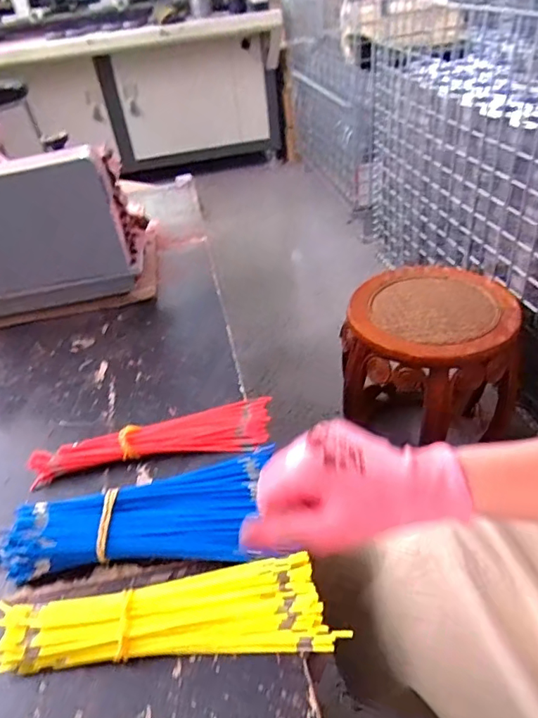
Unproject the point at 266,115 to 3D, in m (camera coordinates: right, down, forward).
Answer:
(-0.011, -1.251, 2.663)

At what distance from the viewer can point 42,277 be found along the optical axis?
731 mm

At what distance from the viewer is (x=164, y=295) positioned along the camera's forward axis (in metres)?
0.750

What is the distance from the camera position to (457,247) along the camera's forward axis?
3.810 ft

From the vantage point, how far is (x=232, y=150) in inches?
108.07

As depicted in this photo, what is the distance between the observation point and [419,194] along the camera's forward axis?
1283mm

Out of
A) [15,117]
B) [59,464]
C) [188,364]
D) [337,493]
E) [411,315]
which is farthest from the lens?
[15,117]

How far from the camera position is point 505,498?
33.4 cm

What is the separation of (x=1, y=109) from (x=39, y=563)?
6.096 ft

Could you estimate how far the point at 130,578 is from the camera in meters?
0.410

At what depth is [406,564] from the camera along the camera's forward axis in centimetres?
42.0

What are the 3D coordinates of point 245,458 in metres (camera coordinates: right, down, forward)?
(-0.022, 0.093, 0.463)

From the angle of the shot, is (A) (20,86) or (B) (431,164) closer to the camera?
(B) (431,164)

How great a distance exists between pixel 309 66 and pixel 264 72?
0.505m

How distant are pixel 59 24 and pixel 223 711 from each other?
284.1 centimetres

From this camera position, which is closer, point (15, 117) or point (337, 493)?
point (337, 493)

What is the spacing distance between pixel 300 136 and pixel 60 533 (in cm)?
247.2

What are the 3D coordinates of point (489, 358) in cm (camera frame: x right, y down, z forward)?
(38.4, 0.0, 87.3)

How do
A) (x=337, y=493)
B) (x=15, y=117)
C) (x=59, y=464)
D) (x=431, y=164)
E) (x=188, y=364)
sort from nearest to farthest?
(x=337, y=493) < (x=59, y=464) < (x=188, y=364) < (x=431, y=164) < (x=15, y=117)

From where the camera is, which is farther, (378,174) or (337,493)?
(378,174)

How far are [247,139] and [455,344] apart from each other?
2.201m

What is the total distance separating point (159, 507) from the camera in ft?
1.418

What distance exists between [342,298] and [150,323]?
3.556 feet
